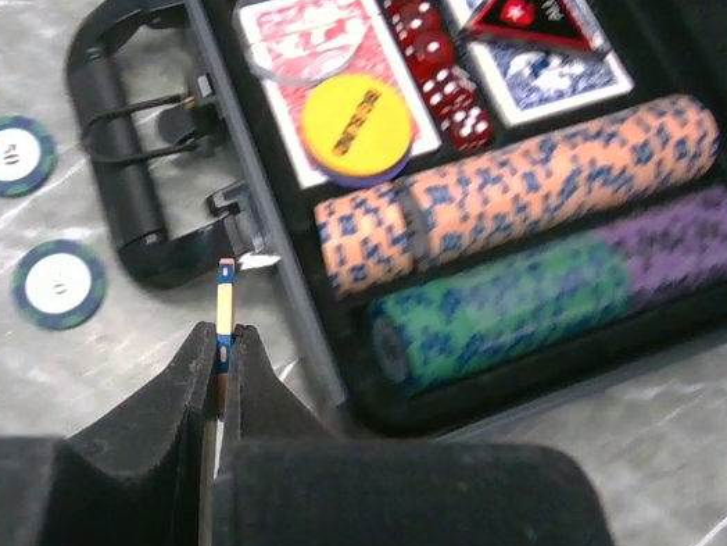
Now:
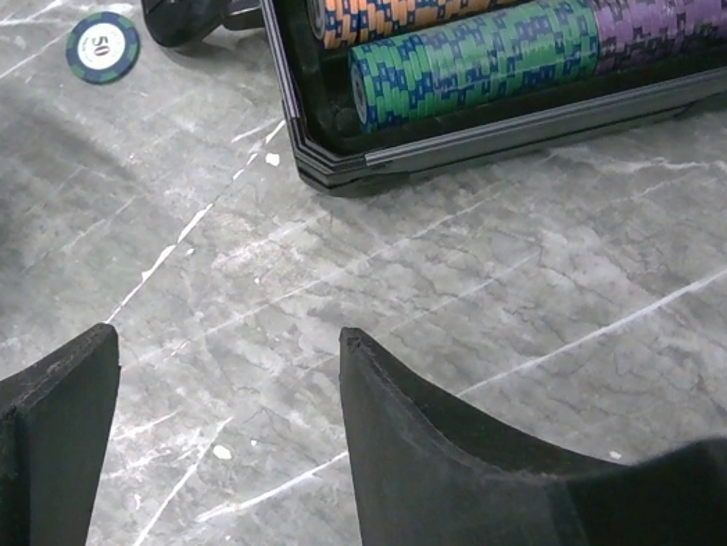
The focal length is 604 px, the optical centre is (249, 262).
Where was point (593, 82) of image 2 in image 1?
[623, 328]
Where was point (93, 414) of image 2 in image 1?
on the gripper
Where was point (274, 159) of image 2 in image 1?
hidden
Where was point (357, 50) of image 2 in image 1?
[392, 306]
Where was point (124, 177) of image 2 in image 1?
hidden
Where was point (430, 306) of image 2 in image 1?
out of view
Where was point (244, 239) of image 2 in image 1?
hidden
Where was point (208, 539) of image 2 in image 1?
out of view
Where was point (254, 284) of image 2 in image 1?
out of view
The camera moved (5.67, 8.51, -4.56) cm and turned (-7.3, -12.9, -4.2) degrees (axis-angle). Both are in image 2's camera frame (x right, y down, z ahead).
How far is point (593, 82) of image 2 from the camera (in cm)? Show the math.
In image 1: (623, 328)
Lens distortion: small
Corrected for the turn = (623, 328) rotated by (7.3, 12.9, 4.2) degrees = (836, 293)
Parallax in x = 836 − 593 = 243 px
Pixels from centre = 836 − 249 = 587 px
Depth = (focal length × move right − pixels from centre × move ahead) / parallax = (604 × 5.67 − 587 × (-4.56)) / 243 = (3424.68 − (-2676.72)) / 243 = 6101.4 / 243 = 25.1 cm
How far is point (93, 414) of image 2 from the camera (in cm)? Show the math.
In image 1: it moves with the camera, so can't triangulate
Depth by eye ≈ 12.3 cm
